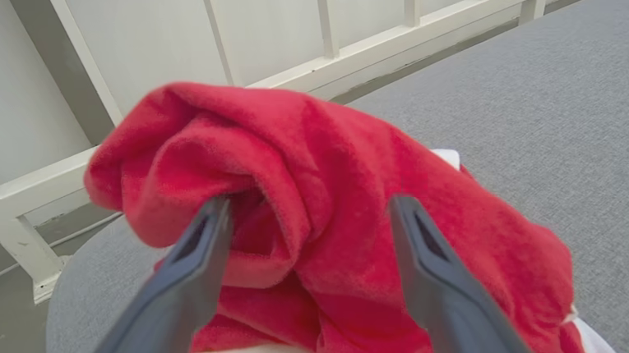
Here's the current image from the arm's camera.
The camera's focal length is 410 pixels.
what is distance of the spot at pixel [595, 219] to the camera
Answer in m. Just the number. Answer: 0.224
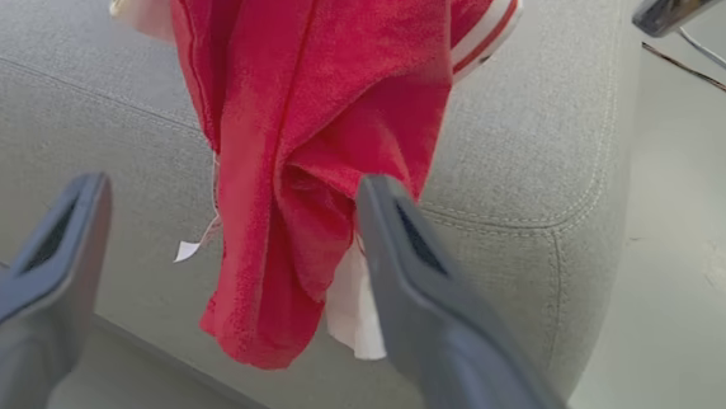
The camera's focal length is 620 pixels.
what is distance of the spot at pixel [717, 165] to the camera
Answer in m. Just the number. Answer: 1.061
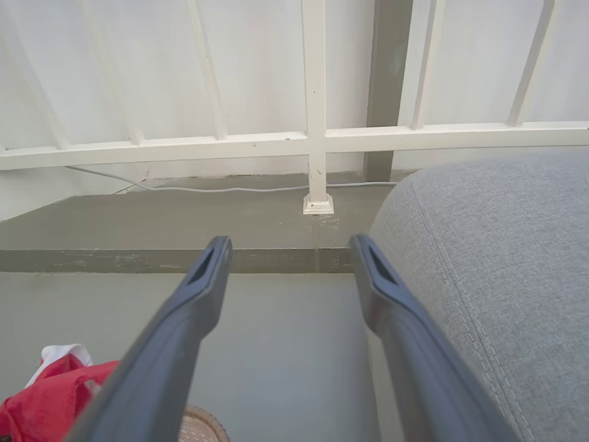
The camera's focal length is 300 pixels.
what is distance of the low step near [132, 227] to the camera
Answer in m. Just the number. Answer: 0.705
